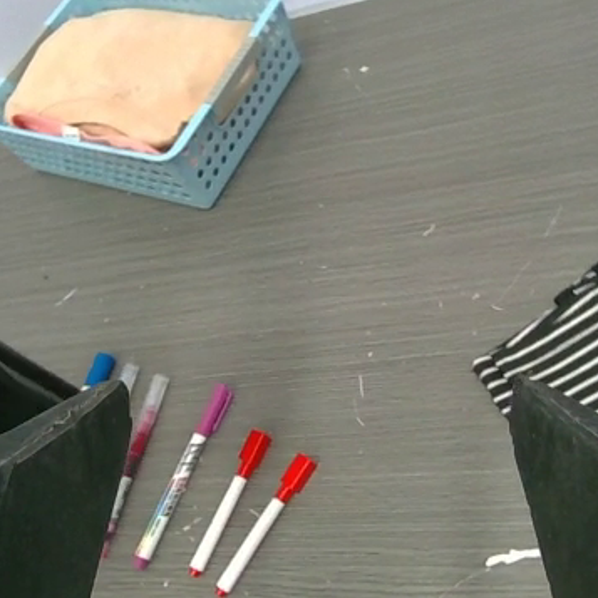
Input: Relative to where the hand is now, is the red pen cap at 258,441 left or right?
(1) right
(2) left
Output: 2
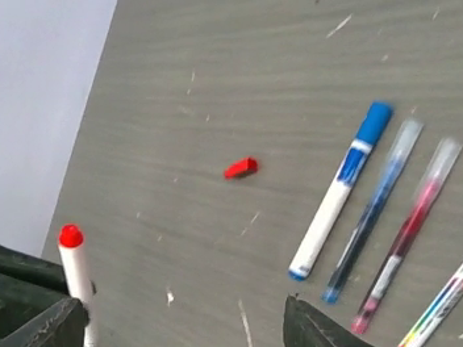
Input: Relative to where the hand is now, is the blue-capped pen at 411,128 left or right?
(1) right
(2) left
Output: 1
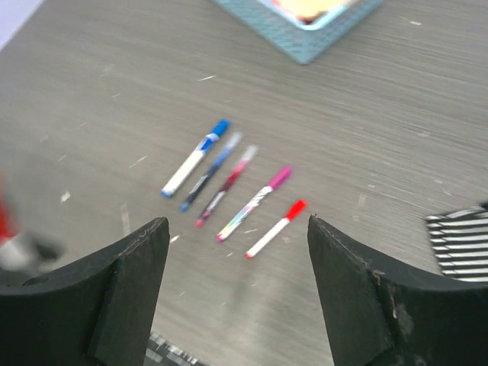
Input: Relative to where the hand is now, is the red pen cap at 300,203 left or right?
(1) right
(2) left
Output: 1
